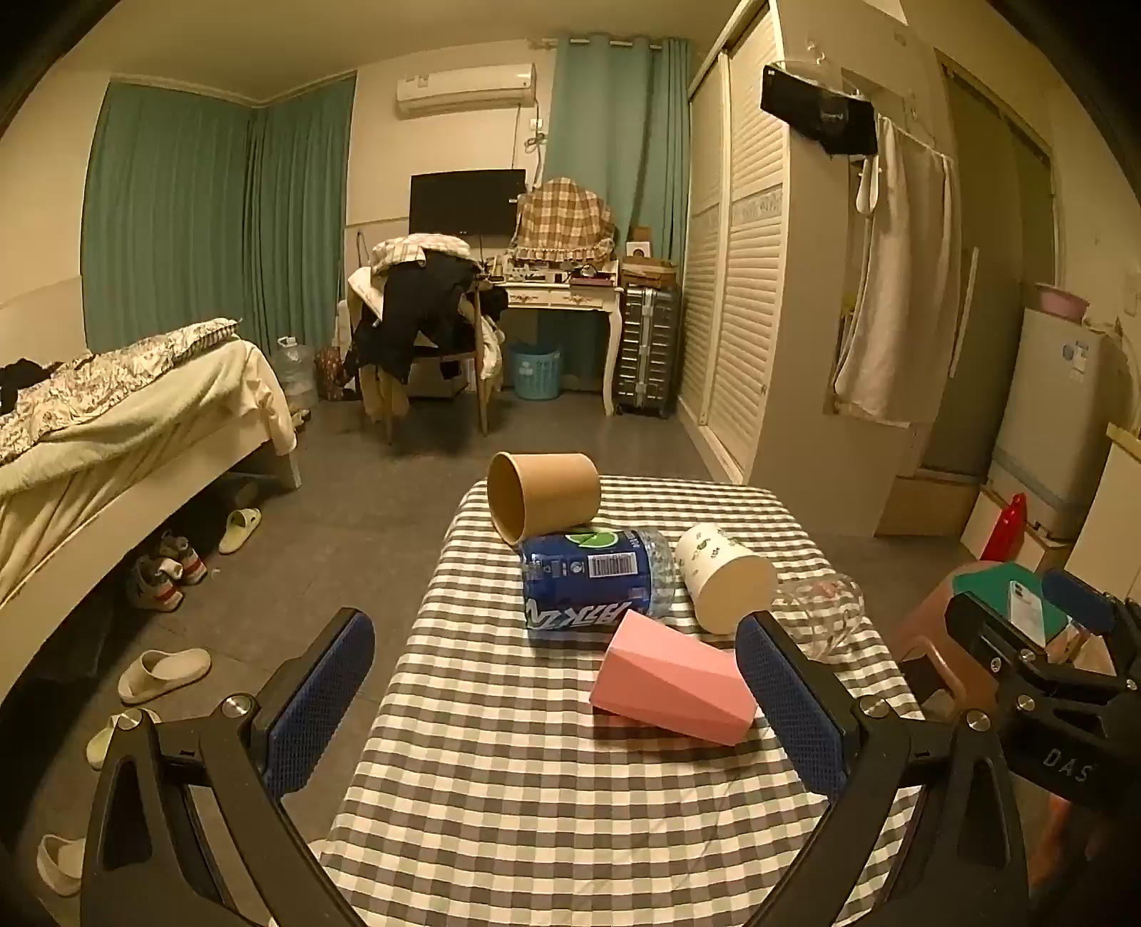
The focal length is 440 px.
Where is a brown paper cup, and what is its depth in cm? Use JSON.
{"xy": [546, 495], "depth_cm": 39.1}
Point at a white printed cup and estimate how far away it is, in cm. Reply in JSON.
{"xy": [723, 584], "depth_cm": 29.7}
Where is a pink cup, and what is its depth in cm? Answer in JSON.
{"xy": [673, 682], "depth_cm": 21.8}
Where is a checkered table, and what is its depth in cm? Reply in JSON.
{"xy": [542, 784], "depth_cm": 20.5}
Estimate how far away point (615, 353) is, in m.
2.207
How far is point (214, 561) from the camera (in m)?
1.066
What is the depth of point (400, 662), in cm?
28.2
